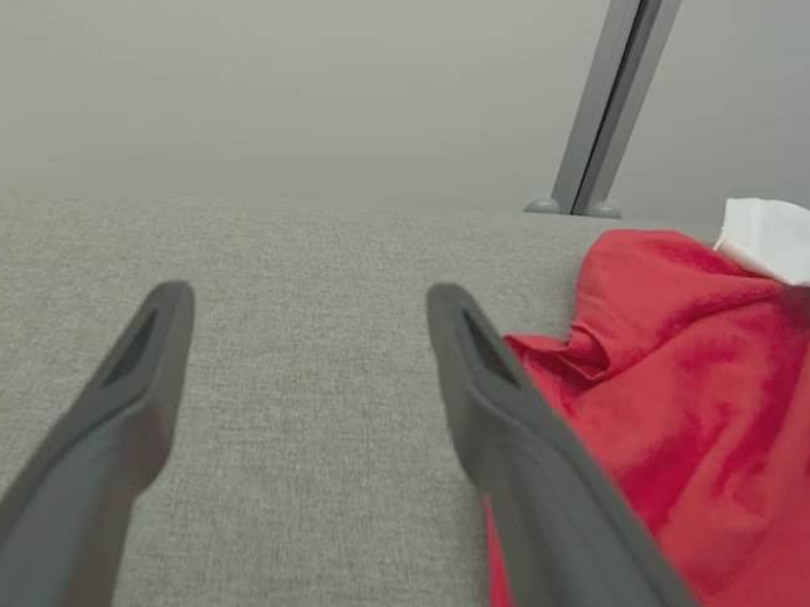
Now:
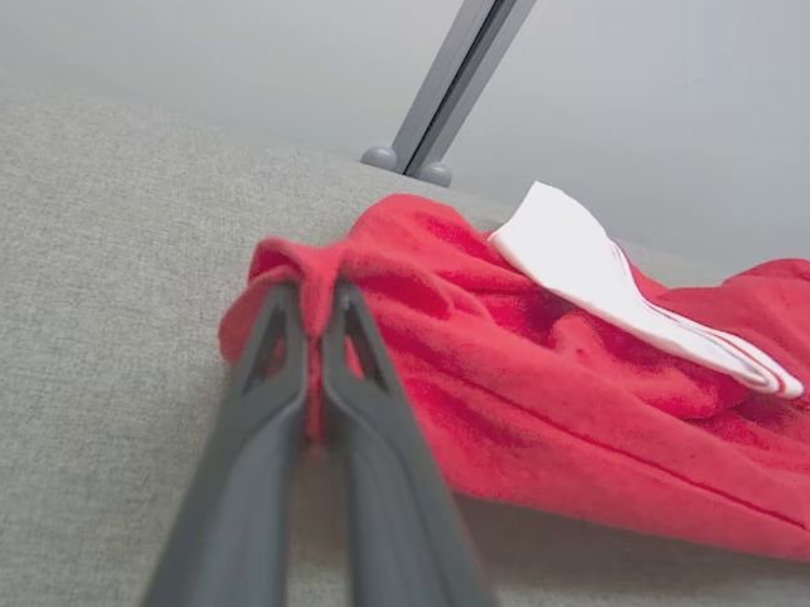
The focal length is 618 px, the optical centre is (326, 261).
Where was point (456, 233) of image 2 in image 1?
[689, 253]
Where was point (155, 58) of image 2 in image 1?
[315, 163]
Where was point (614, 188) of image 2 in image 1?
[800, 189]
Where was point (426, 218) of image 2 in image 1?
[655, 244]
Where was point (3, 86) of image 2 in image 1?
[231, 207]
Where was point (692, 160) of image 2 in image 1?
out of view
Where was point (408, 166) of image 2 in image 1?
[571, 212]
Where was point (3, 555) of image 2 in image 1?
[387, 596]
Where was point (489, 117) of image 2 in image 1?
[646, 146]
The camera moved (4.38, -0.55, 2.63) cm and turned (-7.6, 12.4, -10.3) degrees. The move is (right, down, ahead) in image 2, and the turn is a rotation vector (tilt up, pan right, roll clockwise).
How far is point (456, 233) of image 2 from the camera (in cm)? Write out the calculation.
Same point in image 1: (689, 253)
Lens distortion: small
Without the rotation = (689, 253) rotated by (7.6, -12.4, 10.3) degrees = (532, 223)
Shift in x = 532 - 456 = 76 px
Pixels from centre = 532 - 326 = 206 px
Depth = (focal length * move right - pixels from centre * move ahead) / shift = (618 * 4.38 - 206 * 2.63) / 76 = (2706.84 - 541.78) / 76 = 2165.06 / 76 = 28.5 cm
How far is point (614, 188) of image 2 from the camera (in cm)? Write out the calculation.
Same point in image 1: (800, 189)
Lens distortion: too large to triangulate
Depth ≈ 73.6 cm
